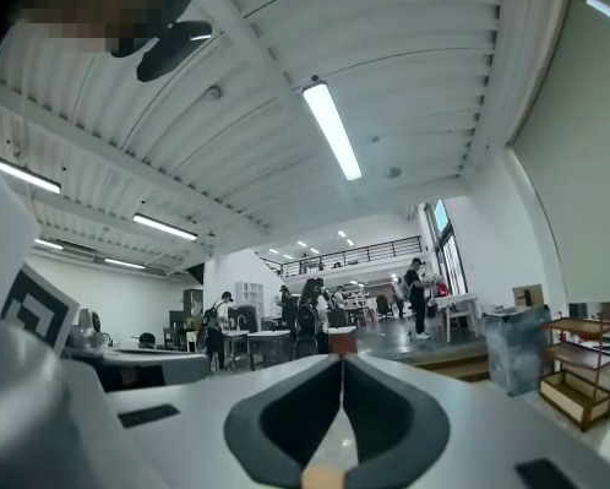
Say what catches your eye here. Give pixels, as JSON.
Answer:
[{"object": "wooden shelf", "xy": [583, 373]}]

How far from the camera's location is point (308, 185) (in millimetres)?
2683

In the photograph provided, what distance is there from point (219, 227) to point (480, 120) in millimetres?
4313

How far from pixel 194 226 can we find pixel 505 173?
15.847 ft

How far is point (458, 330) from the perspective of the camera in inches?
96.85

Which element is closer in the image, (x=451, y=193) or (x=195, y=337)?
(x=451, y=193)

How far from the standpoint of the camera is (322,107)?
49.17 inches

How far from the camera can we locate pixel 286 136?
1878mm

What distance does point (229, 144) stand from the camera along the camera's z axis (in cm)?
191.2

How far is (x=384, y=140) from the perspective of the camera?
6.141ft

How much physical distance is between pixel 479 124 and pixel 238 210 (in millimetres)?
3626

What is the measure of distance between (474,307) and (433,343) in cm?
88.5

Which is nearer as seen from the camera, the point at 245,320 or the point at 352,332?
the point at 352,332

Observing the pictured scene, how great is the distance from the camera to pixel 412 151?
1.97 meters

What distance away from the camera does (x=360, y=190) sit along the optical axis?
281.0 cm

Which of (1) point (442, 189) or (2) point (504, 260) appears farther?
(1) point (442, 189)

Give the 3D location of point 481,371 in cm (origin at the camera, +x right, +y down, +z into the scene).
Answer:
(187.7, 137.8, 114.5)

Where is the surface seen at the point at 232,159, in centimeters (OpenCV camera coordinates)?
(-88.4, -100.5, 213.3)
